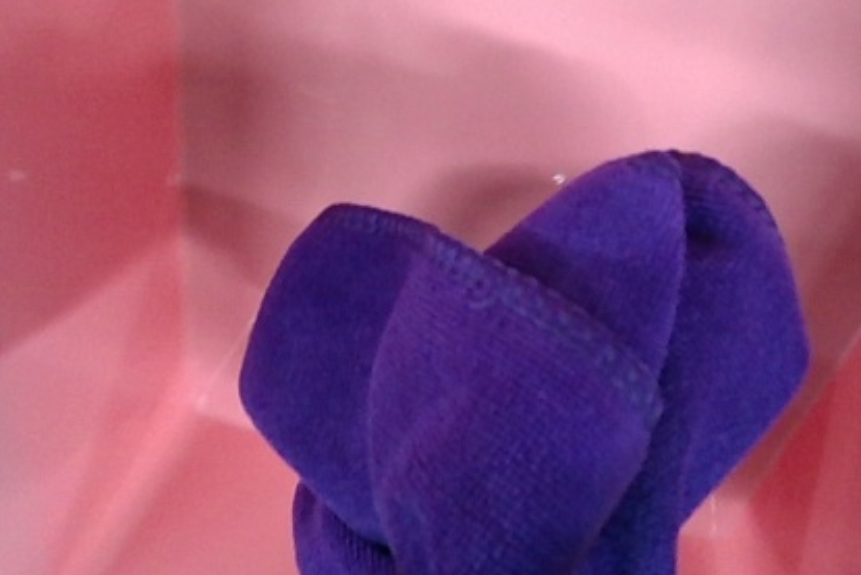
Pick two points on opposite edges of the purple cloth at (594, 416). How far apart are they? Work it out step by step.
True span ≈ 10.4 cm
Opposite edges: (294, 516), (806, 347)
Span in the image = sqrt((806 - 294)^2 + (516 - 347)^2) = 539 px
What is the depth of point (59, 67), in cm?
17.6
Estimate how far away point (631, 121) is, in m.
0.217
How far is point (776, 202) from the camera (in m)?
0.228
